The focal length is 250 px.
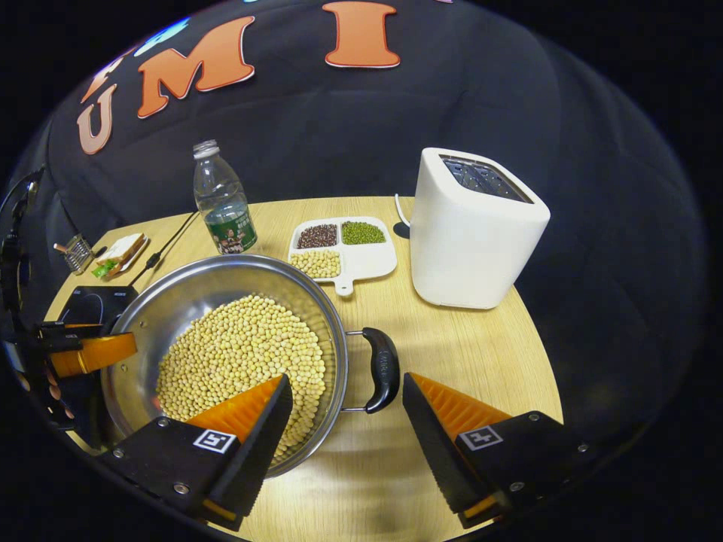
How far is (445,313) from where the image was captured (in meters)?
0.258

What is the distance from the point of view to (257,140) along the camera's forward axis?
1.484 ft

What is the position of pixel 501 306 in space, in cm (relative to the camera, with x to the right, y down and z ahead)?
(17.2, 4.3, 26.4)

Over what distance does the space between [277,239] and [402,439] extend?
14.12 inches

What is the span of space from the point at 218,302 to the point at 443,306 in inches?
10.20

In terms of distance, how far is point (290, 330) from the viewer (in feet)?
0.750

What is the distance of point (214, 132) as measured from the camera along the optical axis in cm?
41.3

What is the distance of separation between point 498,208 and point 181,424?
255 mm

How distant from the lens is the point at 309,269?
310 mm

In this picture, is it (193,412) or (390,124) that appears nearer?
(193,412)

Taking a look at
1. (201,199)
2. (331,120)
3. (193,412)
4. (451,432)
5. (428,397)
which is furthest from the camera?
(331,120)

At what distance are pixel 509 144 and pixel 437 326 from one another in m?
0.548

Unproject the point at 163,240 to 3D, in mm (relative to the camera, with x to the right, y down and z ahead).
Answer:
(-430, -91, 416)

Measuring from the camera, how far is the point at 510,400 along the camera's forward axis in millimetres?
169

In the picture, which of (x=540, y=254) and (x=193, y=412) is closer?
(x=193, y=412)

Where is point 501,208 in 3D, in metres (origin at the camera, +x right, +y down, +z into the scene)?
(0.118, -0.062, 0.180)

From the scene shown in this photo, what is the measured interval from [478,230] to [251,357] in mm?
247

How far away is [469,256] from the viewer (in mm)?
219

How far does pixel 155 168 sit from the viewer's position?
43.9 centimetres

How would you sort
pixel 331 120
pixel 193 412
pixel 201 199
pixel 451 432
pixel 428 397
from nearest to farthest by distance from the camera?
1. pixel 451 432
2. pixel 428 397
3. pixel 193 412
4. pixel 201 199
5. pixel 331 120

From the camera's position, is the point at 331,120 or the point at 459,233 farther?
the point at 331,120

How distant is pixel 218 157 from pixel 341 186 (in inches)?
14.86

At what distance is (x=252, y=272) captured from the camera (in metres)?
0.243
